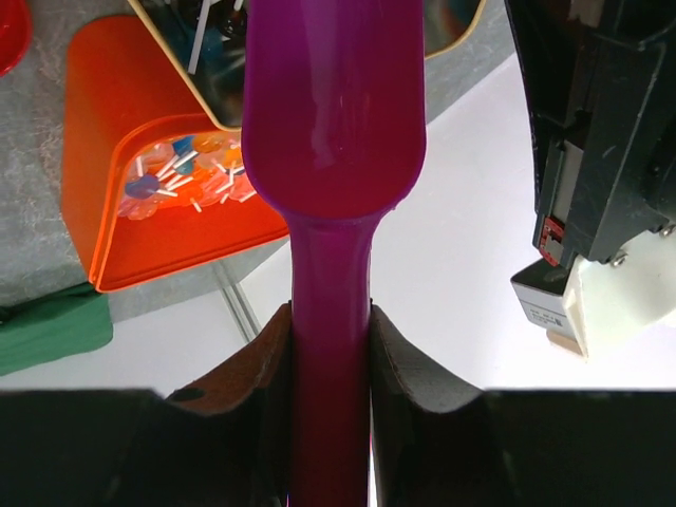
Q1. What distance separates point (515,304) from the camera?
A1. 48.7 centimeters.

Q2. What's the depth of point (386,219) in this frame?
A2. 56.9 centimeters.

Q3. how far away is point (278,66) from the camera in this shot
A3. 9.8 centimeters.

Q4. For my depth test, please say which of point (303,108) and point (21,33) is the farther object.
A4. Point (21,33).

Q5. How far does point (604,292) lie from the point of view of this shot?
A5. 14.3 centimeters.

Q6. Guess how far point (174,362) is from the lens.
A6. 68.4 centimeters.

Q7. Next, the distance between point (604,292) and point (386,219).
A7. 43.1 centimeters.

